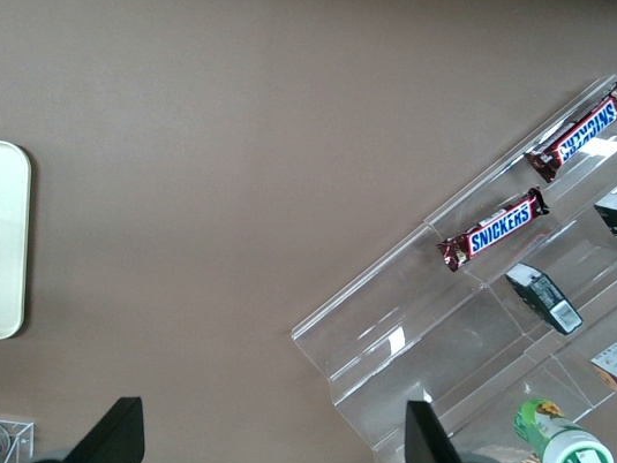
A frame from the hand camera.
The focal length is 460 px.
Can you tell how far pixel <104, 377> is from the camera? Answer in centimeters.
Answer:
62.2
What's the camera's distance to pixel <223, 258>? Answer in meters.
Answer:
0.603
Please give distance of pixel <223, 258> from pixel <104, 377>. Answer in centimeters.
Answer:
23.3
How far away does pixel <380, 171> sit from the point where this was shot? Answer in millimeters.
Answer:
589
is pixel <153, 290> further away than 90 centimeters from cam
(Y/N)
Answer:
N
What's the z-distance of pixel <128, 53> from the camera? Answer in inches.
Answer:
22.7
